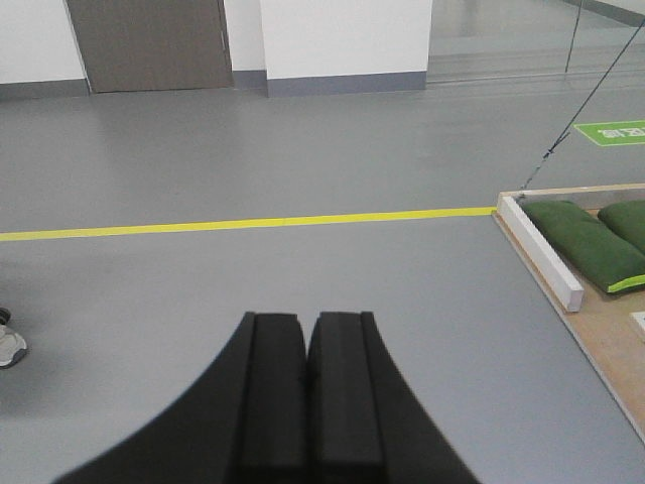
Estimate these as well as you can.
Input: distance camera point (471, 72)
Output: 3.17 m
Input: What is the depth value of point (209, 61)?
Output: 3.17 m
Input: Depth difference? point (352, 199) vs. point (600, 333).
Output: 0.68 m
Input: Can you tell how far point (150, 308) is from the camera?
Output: 1.47 m
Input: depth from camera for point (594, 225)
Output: 1.54 m
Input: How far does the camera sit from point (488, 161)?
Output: 2.15 m
